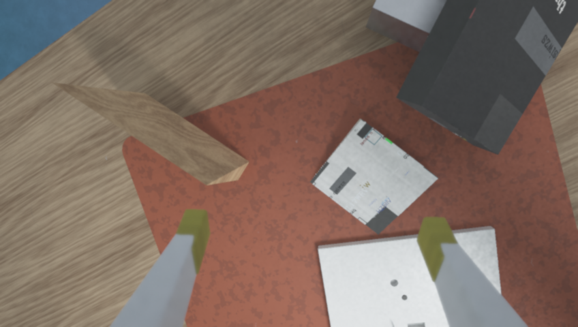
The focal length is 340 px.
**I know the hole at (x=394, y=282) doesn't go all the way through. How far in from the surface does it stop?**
0.2 inches

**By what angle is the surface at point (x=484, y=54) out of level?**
40 degrees

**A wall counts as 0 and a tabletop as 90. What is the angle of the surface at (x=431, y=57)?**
40 degrees

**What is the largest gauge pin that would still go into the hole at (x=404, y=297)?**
0.2 inches

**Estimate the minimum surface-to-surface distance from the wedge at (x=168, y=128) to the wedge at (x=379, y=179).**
2.4 inches

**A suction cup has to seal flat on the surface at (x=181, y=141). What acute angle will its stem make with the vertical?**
90 degrees

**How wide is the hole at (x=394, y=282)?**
0.3 inches

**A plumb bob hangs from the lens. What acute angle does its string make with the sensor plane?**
79 degrees

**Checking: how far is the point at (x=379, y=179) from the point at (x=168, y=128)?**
7.2 inches

